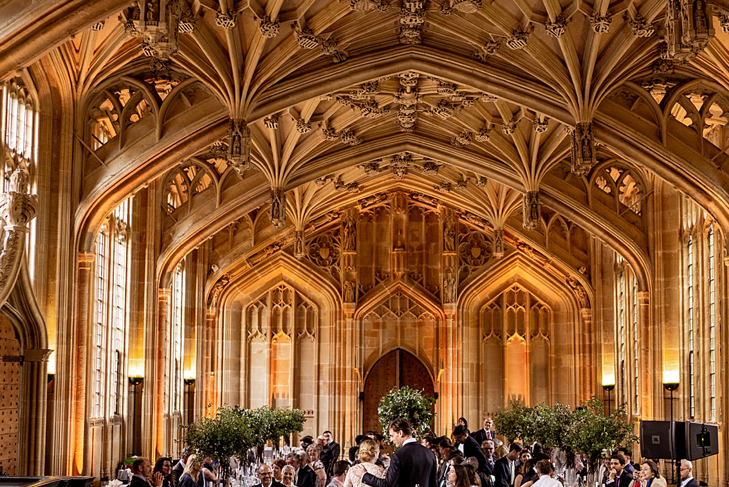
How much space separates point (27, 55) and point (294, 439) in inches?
617

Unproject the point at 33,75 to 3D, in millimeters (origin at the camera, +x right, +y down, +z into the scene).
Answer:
(-4226, -2133, 12448)

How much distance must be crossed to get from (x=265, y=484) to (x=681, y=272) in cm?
1022

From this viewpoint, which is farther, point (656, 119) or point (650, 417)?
point (650, 417)

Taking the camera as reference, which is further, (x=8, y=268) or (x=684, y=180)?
(x=684, y=180)

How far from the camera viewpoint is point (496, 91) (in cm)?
1401

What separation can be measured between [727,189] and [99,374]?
10.1 m

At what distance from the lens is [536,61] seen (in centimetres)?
1362

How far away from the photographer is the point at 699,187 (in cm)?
1368

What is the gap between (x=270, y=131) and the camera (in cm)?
1763

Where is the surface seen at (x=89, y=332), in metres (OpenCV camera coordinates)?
(-4.04, 1.31, 14.15)

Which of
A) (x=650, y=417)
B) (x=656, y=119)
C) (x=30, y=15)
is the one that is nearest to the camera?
(x=30, y=15)

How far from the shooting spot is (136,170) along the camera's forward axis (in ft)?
46.7

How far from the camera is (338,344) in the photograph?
24018mm

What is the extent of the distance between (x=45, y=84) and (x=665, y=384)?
1125 cm

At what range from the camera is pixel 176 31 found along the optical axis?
9.45m

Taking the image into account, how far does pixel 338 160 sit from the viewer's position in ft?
61.2

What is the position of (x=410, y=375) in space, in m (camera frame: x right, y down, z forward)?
(1.19, 3.37, 24.38)

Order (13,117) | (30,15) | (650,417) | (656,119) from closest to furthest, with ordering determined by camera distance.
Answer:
(30,15) < (13,117) < (656,119) < (650,417)

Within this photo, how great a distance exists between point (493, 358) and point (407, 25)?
41.8 ft

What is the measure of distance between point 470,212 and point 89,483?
1728cm

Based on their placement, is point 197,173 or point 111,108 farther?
point 197,173

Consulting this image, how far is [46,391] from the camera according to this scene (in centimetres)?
1244
